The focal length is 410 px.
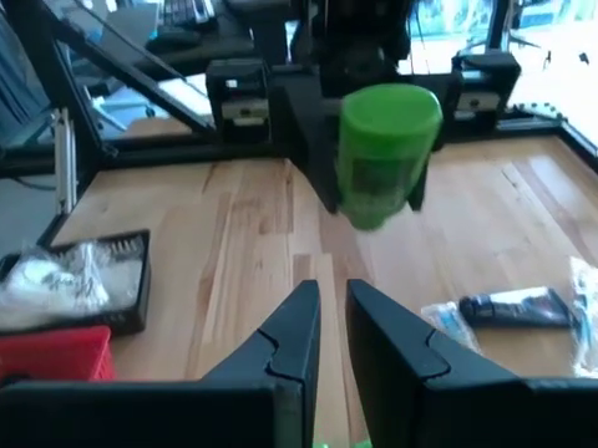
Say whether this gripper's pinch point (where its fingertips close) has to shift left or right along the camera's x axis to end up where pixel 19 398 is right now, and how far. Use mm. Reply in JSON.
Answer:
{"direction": "left", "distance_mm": 34}

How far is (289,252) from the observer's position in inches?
18.29

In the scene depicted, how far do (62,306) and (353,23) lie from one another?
12.62 inches

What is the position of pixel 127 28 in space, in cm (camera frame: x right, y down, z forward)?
(-43.5, -49.8, 101.1)

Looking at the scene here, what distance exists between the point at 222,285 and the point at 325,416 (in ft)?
0.584

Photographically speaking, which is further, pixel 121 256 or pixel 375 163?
pixel 121 256

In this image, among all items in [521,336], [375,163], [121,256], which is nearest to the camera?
[375,163]

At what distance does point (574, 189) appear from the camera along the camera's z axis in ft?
1.665

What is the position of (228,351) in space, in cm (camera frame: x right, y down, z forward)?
(-6.5, 11.7, 37.0)

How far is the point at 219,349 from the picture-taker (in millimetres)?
373

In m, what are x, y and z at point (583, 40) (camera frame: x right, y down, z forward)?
(2.197, -1.419, 3.064)

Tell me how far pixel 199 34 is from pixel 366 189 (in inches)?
34.29

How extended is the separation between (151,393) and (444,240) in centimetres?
46.0

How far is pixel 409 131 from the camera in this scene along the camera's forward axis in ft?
0.490

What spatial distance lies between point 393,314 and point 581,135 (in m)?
0.640

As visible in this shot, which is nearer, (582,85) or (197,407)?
(197,407)

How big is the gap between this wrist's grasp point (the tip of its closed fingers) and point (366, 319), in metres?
0.026

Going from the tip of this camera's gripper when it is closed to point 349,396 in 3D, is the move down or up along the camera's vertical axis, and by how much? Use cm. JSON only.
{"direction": "down", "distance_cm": 12.3}

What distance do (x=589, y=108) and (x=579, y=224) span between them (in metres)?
2.447

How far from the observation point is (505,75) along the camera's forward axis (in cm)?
23.2

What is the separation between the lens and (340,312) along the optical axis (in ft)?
1.293

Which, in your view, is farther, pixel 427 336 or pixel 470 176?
pixel 470 176

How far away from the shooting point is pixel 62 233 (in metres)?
0.525

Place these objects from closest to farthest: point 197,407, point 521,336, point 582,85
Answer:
point 197,407 → point 521,336 → point 582,85

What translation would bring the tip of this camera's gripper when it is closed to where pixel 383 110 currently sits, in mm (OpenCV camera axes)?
(22, -62, 46)

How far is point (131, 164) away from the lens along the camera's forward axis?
0.636 metres

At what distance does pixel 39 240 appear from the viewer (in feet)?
1.688
